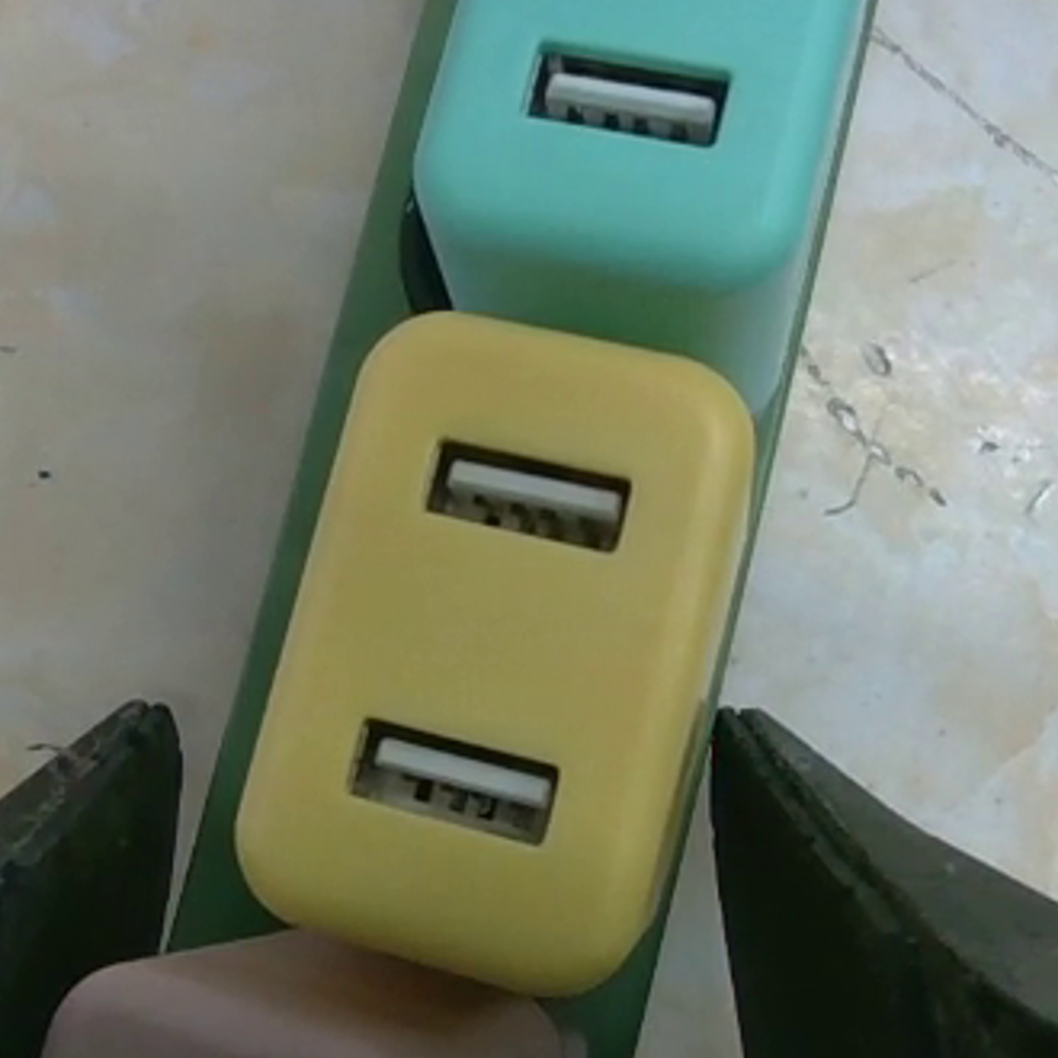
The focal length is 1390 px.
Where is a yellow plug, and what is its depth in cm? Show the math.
Pixel: (485, 710)
Edges: (422, 960), (582, 339)
Size in the image = √((582 − 422)² + (960 − 339)²) = 641 px
Real size ≈ 3.9 cm
Depth = focal length × real size / size in the image = 1390 × 3.9 / 641 = 8.5 cm
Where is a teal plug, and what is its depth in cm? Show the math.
Pixel: (626, 158)
Edges: (453, 22), (843, 111)
Size in the image = √((843 − 453)² + (111 − 22)²) = 400 px
Real size ≈ 2.6 cm
Depth = focal length × real size / size in the image = 1390 × 2.6 / 400 = 9.0 cm
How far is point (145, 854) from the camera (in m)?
0.13
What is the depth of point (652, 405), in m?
0.09
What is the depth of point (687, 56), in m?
0.09
